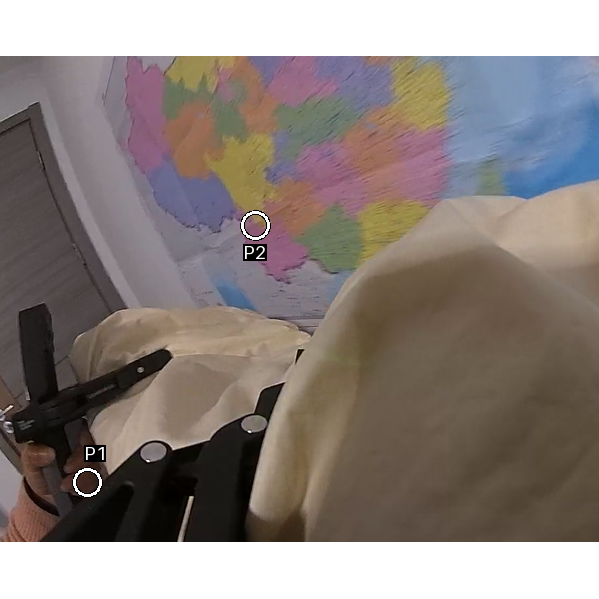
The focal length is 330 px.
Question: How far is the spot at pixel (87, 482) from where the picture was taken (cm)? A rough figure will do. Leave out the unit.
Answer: 24

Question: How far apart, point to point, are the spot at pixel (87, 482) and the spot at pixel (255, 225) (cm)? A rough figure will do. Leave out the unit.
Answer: 38

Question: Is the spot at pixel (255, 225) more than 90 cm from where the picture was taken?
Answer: No.

